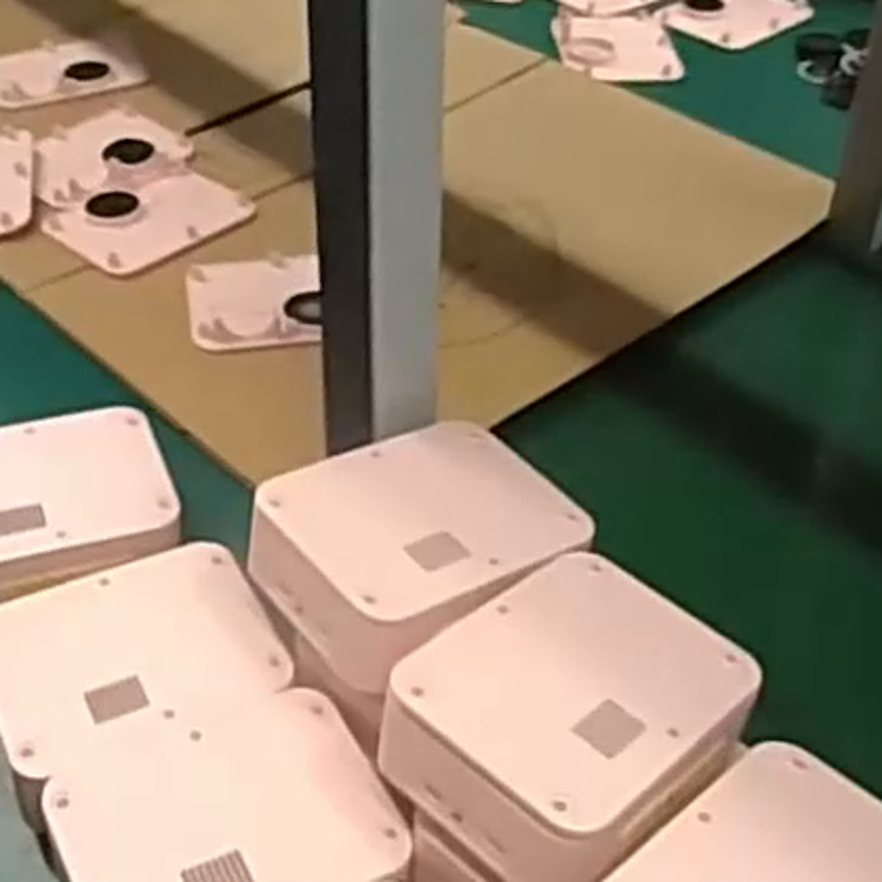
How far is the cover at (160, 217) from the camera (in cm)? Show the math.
Edges: (63, 247), (245, 197)
True span ≈ 13.1 cm
Apparent span = √((245 - 63)² + (247 - 197)²) = 189 px
Focal length ≈ 1320 px
Distance from the camera = focal length · true span / apparent span = 1320 · 13.1 / 189 = 91.5 cm
